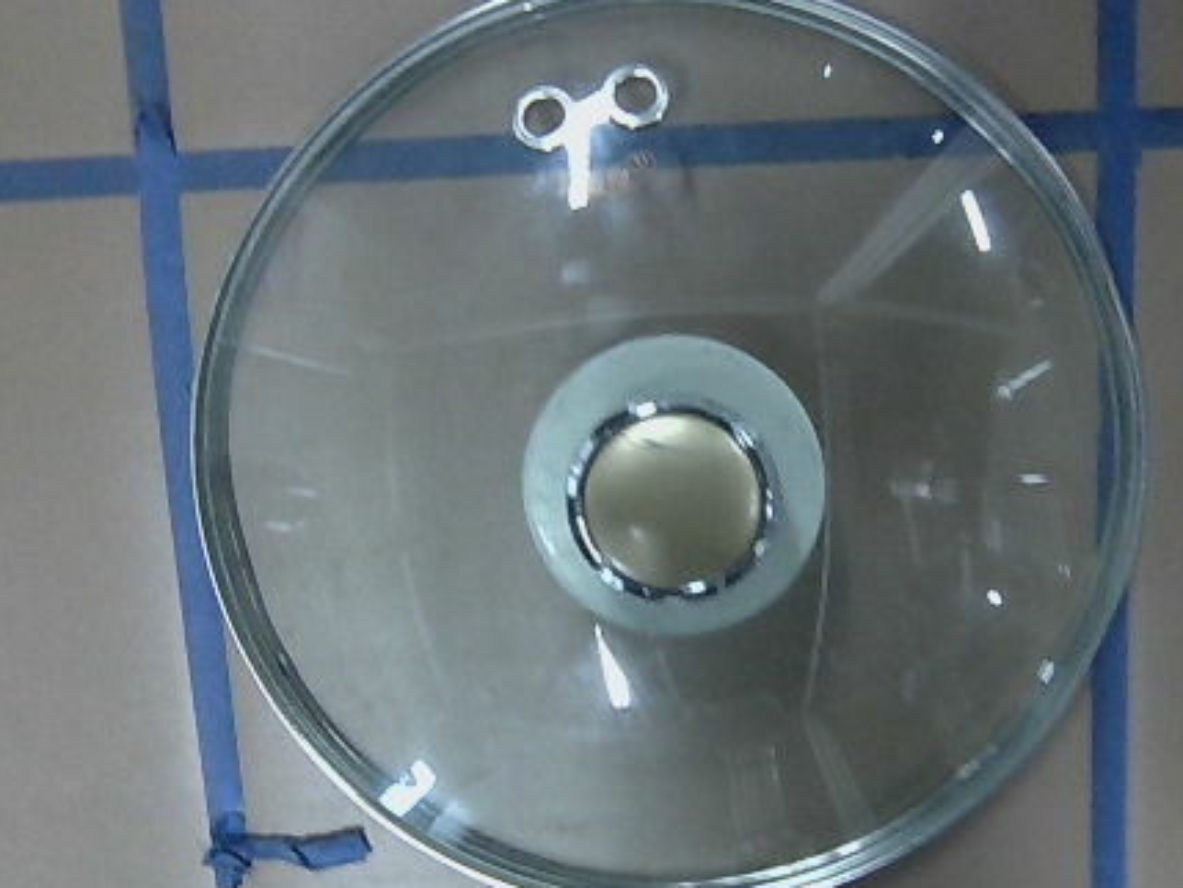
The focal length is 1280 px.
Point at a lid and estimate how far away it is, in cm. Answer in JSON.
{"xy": [665, 434], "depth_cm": 26.7}
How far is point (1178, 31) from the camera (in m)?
0.315
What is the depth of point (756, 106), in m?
0.316
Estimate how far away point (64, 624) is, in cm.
33.4
